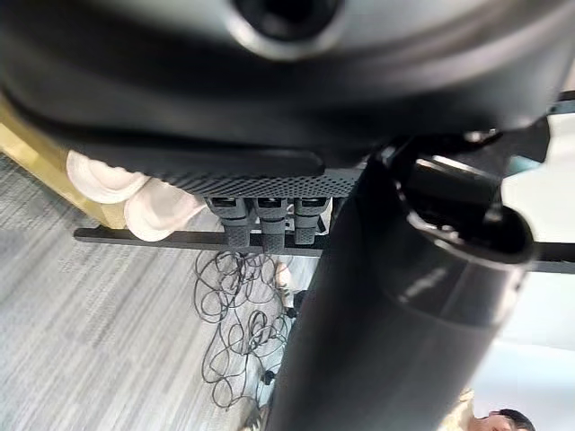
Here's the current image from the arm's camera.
Taking depth into account, point (x=433, y=23) and point (x=256, y=58) are 0.025 m apart.
The image puts point (x=9, y=160) at a depth of 0.476 m.
The vector from point (x=410, y=331) to point (x=60, y=264) has a length of 0.707 m.
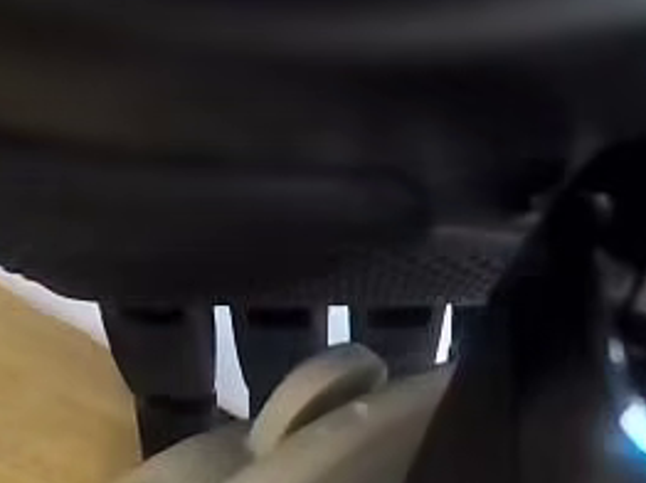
Taking depth into account, point (x=294, y=457) and point (x=467, y=432) are 0.024 m apart.
The image puts point (x=292, y=50) at a depth of 0.050 m.
The vector from point (x=519, y=410) to point (x=242, y=146) has a length of 0.029 m.
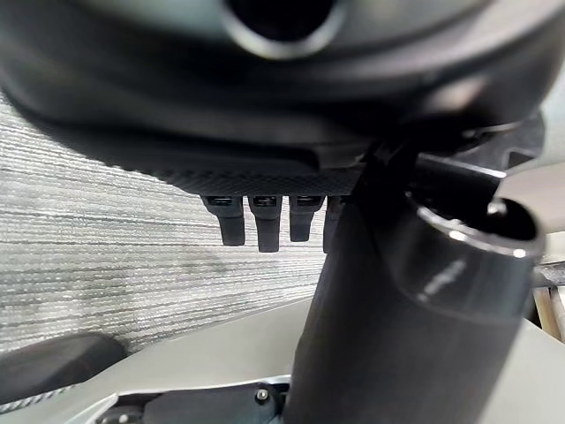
Taking depth into account, point (x=455, y=373) and point (x=278, y=405) are 0.070 m apart.
The image puts point (x=77, y=147) at a depth of 0.063 m.
The vector from point (x=386, y=390) to point (x=235, y=178) has a length of 0.066 m.
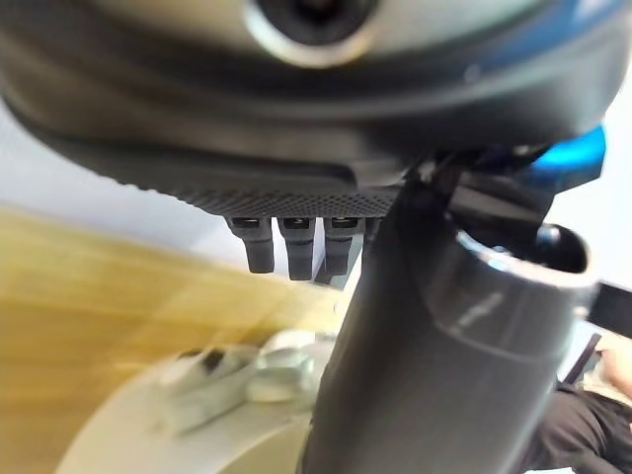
Taking depth into account, point (x=48, y=156) and point (x=34, y=348) are 0.091 m apart.
The image puts point (x=290, y=434) at a depth of 0.114 m.
The vector from point (x=493, y=398) to point (x=290, y=434) has a length of 0.085 m.
